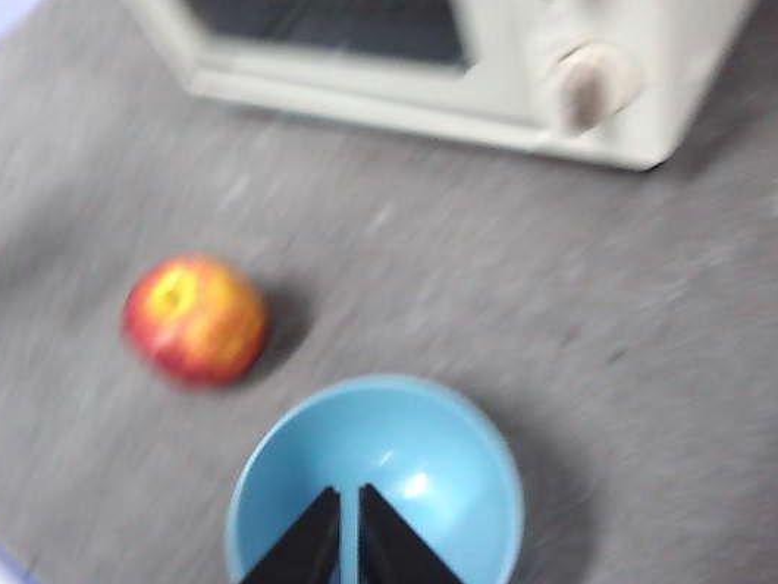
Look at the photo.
> Along the gripper's axis, how far is the apple ahead of the jaws? Reply in plain English.
Projected onto the approach axis, the distance from the fingertips to the apple comes to 227 millimeters.
> Check whether the end effector's approach axis comes within 40 millimeters of the apple.
nope
> How far is the blue bowl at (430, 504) in front of your fingers, counting only the gripper's forward direction? Reply in plain English.
Only counting the approach direction, the blue bowl is forward of the fingertip plane by 157 millimeters.
